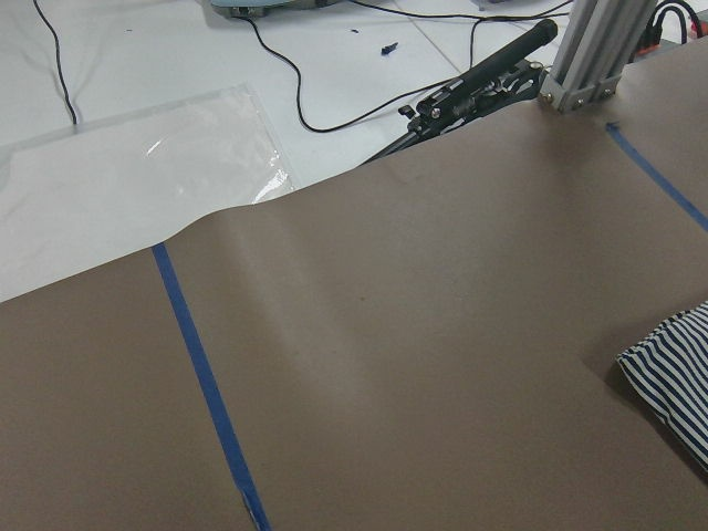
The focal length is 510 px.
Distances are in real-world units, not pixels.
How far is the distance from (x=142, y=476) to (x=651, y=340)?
1.132ft

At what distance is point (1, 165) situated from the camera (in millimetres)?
584

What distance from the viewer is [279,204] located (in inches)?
16.70

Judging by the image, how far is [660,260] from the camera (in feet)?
1.29

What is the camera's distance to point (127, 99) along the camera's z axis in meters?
0.64

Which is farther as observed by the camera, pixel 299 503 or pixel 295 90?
pixel 295 90

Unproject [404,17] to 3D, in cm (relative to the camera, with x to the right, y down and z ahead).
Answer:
(7.1, -35.8, 73.2)

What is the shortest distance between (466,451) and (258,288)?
0.18 metres

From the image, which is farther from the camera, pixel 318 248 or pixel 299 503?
pixel 318 248

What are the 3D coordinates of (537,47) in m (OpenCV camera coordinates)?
(0.209, -0.254, 0.589)

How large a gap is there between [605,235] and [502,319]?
118mm

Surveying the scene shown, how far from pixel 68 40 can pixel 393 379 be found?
0.67m

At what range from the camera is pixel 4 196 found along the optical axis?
0.56 m

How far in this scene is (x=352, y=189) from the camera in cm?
43.3

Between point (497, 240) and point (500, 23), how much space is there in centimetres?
46.3

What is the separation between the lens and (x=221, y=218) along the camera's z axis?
16.21 inches

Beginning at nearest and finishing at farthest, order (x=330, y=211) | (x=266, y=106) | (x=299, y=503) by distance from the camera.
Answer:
(x=299, y=503), (x=330, y=211), (x=266, y=106)

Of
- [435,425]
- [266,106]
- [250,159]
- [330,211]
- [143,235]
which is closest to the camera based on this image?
[435,425]

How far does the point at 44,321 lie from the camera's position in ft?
1.22

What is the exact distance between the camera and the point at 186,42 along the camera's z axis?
0.70 m

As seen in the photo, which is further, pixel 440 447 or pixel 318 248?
pixel 318 248

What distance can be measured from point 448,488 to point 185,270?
0.791 ft

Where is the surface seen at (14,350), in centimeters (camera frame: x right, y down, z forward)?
(-23.8, 5.7, 36.0)
